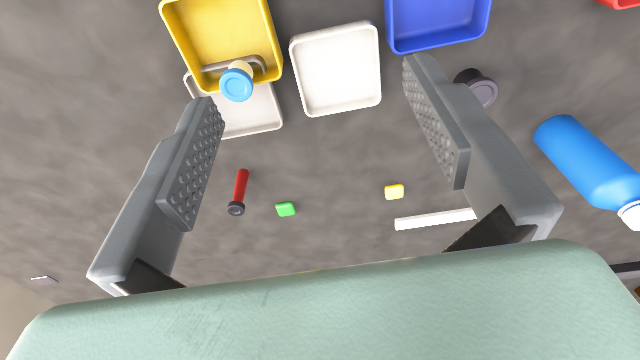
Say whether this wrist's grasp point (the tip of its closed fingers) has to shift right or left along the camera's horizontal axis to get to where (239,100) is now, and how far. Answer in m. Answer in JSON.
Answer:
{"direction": "left", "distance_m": 0.072}

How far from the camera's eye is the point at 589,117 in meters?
0.404

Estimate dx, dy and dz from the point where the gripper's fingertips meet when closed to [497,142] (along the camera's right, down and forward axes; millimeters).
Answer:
(50, 28, -54)

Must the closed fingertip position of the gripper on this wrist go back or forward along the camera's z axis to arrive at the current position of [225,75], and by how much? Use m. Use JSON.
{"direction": "forward", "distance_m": 0.139}

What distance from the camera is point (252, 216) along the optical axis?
52.1cm

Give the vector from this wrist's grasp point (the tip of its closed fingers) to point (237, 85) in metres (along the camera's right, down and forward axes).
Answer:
(-0.071, -0.050, 0.147)

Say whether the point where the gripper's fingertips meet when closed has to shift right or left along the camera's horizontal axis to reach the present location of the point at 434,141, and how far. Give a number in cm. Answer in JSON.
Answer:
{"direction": "right", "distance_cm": 4.2}

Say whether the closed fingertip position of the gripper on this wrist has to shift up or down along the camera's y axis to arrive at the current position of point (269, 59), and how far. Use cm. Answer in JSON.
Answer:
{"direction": "up", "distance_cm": 9.3}

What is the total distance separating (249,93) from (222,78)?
0.026 m

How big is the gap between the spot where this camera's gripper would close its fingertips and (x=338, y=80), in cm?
23.2

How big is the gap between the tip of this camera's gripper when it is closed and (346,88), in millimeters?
238

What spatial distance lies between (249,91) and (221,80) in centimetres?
2.6

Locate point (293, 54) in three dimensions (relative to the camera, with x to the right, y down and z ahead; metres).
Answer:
(-0.028, -0.131, 0.312)

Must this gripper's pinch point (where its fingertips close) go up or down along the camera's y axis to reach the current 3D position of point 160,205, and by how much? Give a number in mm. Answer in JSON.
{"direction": "down", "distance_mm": 45}

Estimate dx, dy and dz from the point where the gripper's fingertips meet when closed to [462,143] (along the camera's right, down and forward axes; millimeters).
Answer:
(43, 28, -51)

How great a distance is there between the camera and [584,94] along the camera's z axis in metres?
0.379

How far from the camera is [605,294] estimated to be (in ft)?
0.113

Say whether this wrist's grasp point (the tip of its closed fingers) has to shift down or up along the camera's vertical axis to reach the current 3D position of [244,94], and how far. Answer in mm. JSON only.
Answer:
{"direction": "up", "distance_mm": 43}

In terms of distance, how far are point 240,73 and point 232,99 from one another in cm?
2.8

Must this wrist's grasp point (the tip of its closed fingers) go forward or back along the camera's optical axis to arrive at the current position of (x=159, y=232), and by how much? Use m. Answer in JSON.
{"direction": "back", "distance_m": 0.044}
